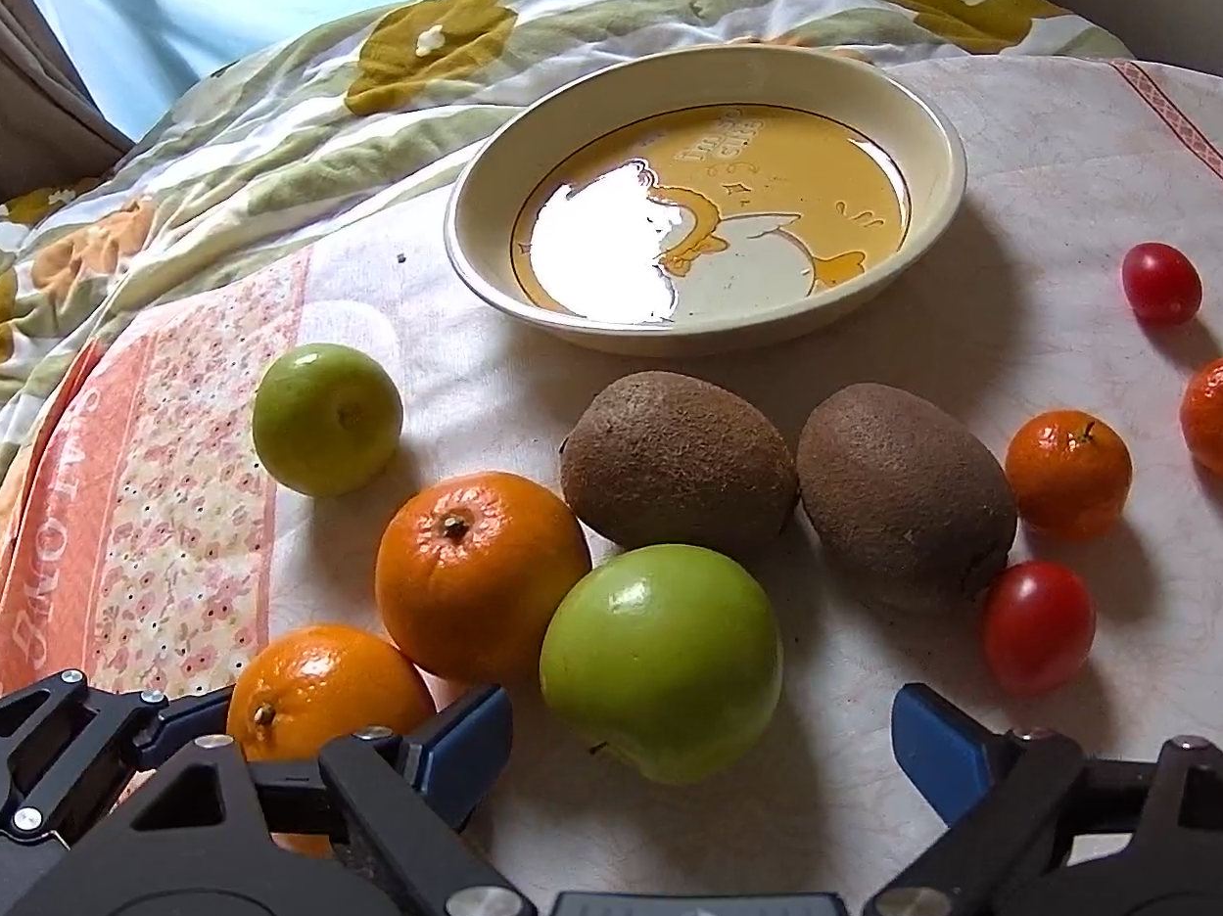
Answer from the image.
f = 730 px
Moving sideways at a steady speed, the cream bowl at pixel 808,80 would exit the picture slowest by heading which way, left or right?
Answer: Left.
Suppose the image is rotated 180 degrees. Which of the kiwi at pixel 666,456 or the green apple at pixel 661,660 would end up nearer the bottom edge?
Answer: The kiwi.
